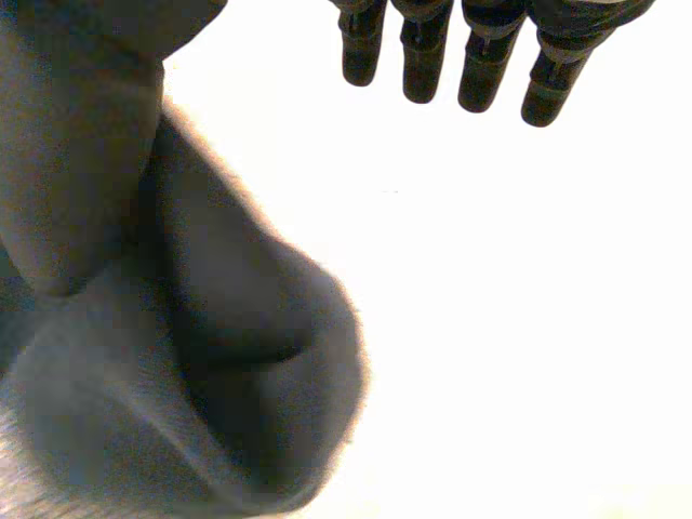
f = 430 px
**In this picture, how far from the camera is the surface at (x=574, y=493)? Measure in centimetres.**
approximately 56.2 cm

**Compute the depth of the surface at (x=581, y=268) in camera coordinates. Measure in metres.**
approximately 0.537 m

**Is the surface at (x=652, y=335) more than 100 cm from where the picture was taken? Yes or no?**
no

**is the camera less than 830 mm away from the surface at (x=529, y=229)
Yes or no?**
yes

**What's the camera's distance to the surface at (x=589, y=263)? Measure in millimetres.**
approximately 536 mm

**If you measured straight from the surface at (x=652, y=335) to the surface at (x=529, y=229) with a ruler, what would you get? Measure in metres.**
approximately 0.215 m

